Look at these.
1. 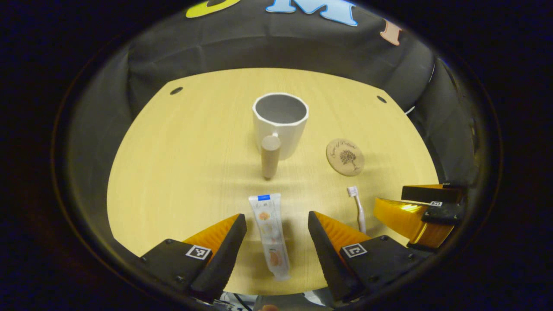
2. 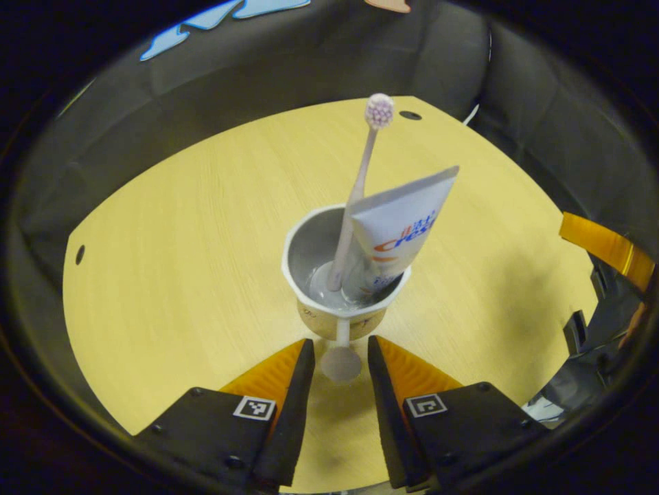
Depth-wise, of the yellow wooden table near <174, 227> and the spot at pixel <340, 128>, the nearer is the yellow wooden table near <174, 227>.
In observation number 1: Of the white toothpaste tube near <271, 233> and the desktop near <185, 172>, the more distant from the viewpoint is the desktop.
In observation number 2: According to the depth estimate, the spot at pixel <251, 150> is 15.1 in from the camera.
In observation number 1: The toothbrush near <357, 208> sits 8.6 in from the camera.
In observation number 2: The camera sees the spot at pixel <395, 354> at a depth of 4.4 in.
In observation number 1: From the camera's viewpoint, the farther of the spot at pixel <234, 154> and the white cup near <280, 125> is the spot at pixel <234, 154>.
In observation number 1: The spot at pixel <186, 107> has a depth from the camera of 13.6 in.
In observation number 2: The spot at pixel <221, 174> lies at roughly 13.9 in from the camera.
